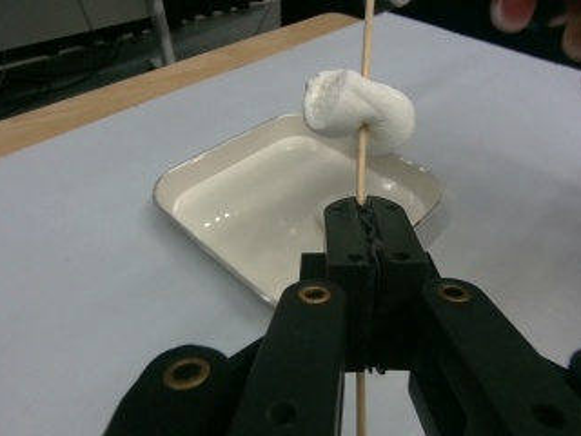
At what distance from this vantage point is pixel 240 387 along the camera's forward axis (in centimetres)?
6.1

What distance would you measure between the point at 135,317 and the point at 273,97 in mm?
250

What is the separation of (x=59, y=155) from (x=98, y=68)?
1.81 metres

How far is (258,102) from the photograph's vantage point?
1.246 ft

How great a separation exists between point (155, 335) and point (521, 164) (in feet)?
0.97

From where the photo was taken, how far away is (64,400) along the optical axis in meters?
0.19

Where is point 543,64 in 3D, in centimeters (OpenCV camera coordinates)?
(30.1, -18.3, 44.3)

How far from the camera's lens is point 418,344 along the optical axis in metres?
0.08

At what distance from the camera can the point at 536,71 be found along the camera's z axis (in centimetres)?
43.0

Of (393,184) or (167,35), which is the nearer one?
(393,184)

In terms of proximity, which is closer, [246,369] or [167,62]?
[246,369]

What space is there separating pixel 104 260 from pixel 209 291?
0.07 meters

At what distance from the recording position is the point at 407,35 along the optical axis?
0.51 m

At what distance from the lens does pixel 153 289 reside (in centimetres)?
23.0

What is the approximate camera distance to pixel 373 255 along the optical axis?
82 millimetres

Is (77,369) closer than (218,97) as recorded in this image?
Yes

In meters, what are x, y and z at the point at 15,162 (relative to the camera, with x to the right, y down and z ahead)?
(-0.209, -0.042, 0.317)

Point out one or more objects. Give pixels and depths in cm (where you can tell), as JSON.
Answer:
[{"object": "thin wooden skewer", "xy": [365, 55]}, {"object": "white marshmallow", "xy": [360, 113]}, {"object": "white tray", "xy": [169, 186], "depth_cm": 27.3}]
